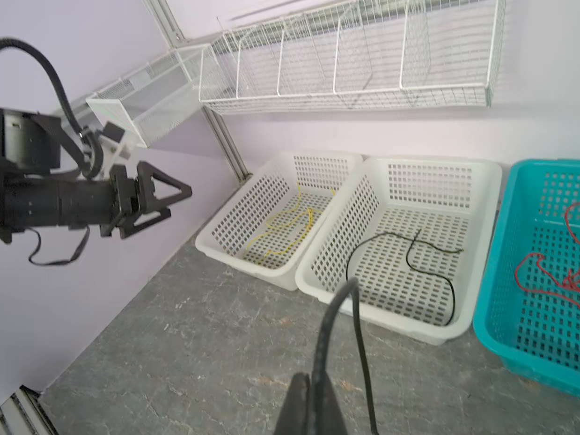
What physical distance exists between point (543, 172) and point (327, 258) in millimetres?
391

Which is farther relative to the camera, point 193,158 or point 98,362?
point 193,158

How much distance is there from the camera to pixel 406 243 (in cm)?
61.3

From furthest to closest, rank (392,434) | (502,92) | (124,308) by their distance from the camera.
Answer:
(124,308) > (502,92) > (392,434)

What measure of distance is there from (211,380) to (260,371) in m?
0.093

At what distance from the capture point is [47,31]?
0.655 meters

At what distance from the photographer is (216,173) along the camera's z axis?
1024mm

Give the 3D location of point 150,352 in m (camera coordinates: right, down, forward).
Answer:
(-0.281, 0.255, 0.661)

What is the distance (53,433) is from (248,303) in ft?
1.355

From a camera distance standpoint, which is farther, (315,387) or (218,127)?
(218,127)

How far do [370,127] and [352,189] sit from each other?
0.158 metres

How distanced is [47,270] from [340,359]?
651 millimetres

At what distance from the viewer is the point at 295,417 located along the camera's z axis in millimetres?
73

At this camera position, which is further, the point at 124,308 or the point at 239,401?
the point at 124,308

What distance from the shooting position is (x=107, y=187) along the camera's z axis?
1.412 ft

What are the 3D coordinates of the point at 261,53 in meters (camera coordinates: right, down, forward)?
(-0.062, -0.353, 0.719)

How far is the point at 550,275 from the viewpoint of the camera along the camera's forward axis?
1.530ft

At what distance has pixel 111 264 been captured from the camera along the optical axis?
2.691 feet

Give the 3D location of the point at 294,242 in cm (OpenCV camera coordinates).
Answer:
(1.4, 5.4, 72.7)

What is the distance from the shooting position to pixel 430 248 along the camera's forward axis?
583 mm

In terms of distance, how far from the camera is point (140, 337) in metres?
0.698

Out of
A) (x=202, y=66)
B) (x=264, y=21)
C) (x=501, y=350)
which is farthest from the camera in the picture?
(x=202, y=66)

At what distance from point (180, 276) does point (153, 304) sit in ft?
0.269
